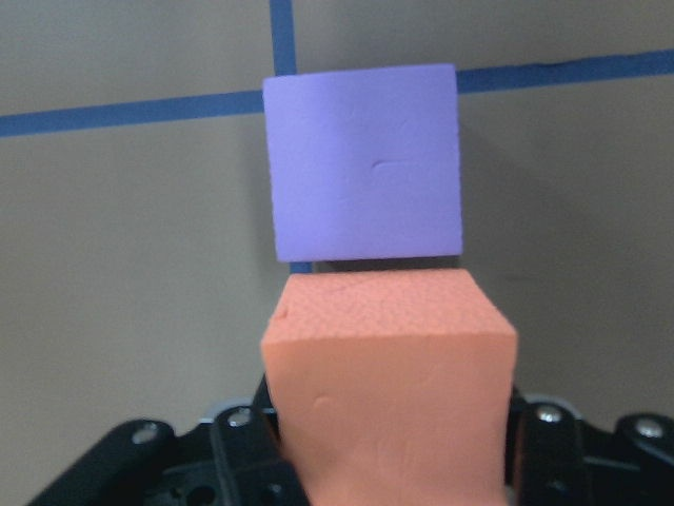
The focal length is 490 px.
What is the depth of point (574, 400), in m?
0.221
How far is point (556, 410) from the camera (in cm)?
10.9
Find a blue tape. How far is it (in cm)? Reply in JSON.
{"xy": [239, 102], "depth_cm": 22.1}
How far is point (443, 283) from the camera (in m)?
0.148
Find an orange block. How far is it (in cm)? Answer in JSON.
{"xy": [390, 364], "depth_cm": 11.2}
